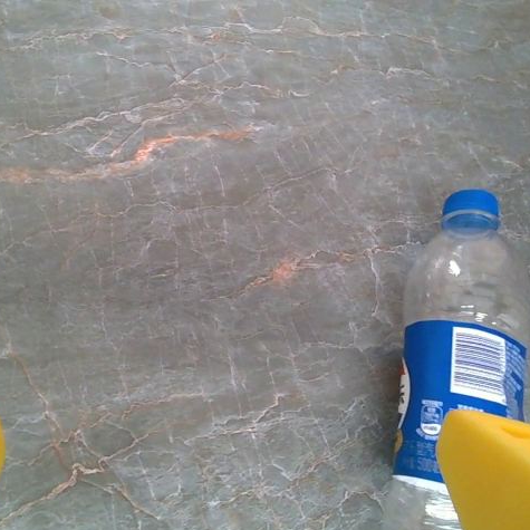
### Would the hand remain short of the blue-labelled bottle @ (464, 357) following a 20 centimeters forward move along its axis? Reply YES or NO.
NO

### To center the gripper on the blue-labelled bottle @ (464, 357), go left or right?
Right

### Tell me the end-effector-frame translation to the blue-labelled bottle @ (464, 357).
11.8 centimeters to the right, 5.8 centimeters down and 10.3 centimeters forward

